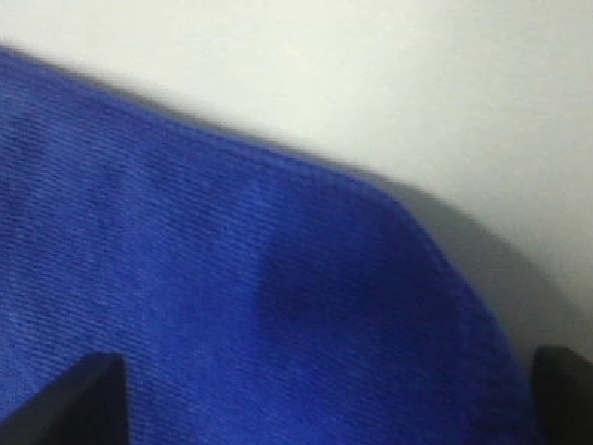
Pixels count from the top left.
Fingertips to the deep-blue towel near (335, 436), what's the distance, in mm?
25 millimetres
